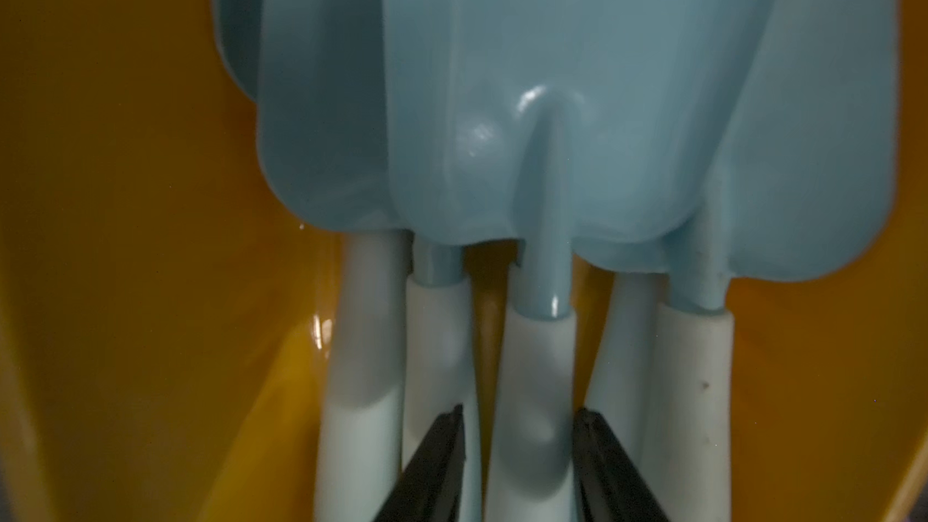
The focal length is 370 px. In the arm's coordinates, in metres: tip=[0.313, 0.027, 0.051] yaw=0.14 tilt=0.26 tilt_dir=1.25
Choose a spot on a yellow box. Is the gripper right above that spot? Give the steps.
Yellow box: pixel (152, 282)
Spot straight below the gripper: (512, 435)
Gap right in the picture ≈ -0.067 m
Gap up in the picture ≈ 0.046 m
Picture right, in the arm's axes = (cos(yaw), sin(yaw)) = (cos(0.14), sin(0.14)) = (0.990, 0.140)
Picture up, in the arm's axes = (-sin(yaw), cos(yaw)) = (-0.140, 0.990)
Move = gap right · picture right + gap up · picture up = -0.067 · (0.990, 0.140) + 0.046 · (-0.140, 0.990) = (-0.073, 0.036) m
Target = tip + move = (0.313, 0.027) + (-0.073, 0.036) = (0.240, 0.063) m
Distance to move = √((-0.073)² + 0.036²) = 0.081 m
Lined up (within 0.02 m)? 0.081 ≥ 0.02, so no
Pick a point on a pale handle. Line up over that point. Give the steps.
Pale handle: pixel (683, 465)
Spot straight below the gripper: (512, 435)
Gap right in the picture ≈ 0.040 m
Gap up in the picture ≈ -0.003 m
Picture right, in the arm's axes = (cos(yaw), sin(yaw)) = (cos(0.14), sin(0.14)) = (0.990, 0.140)
Picture up, in the arm's axes = (-sin(yaw), cos(yaw)) = (-0.140, 0.990)
Move = gap right · picture right + gap up · picture up = 0.040 · (0.990, 0.140) + (-0.003) · (-0.140, 0.990) = (0.040, 0.003) m
Target = tip + move = (0.313, 0.027) + (0.040, 0.003) = (0.353, 0.030) m
Distance to move = √(0.040² + 0.003²) = 0.040 m
Lined up before the move (within 0.02 m)? 0.040 ≥ 0.02, so no
